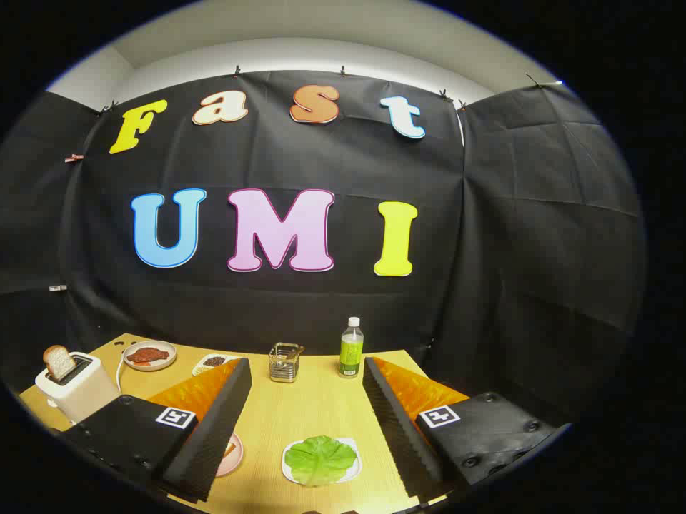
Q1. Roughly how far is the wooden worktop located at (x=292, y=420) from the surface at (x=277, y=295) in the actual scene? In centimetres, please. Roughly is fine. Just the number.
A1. 51

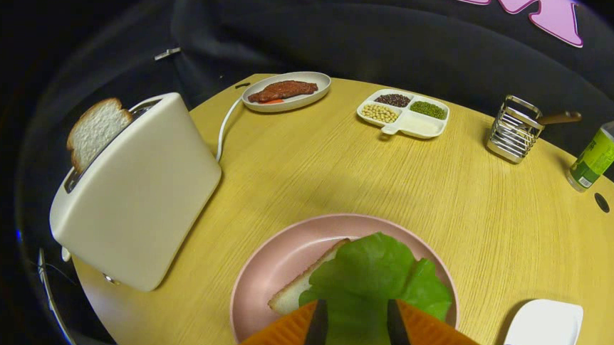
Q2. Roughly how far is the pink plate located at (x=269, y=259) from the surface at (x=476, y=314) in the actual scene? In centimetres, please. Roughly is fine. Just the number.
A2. 22

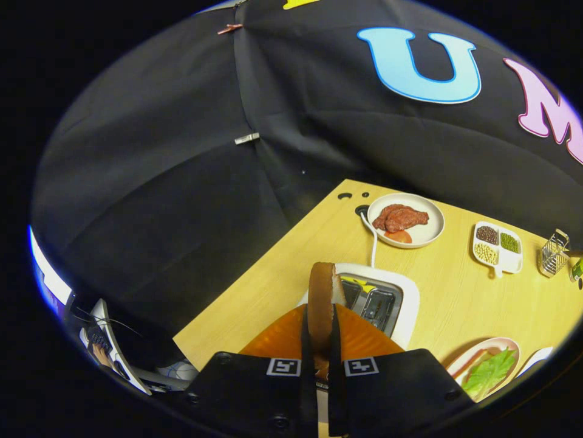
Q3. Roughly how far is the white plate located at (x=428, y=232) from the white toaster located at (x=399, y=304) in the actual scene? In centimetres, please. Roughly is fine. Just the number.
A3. 36

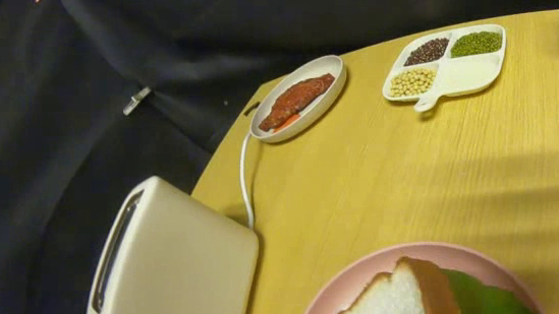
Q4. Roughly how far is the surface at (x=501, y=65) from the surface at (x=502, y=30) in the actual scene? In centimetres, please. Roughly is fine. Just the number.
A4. 10

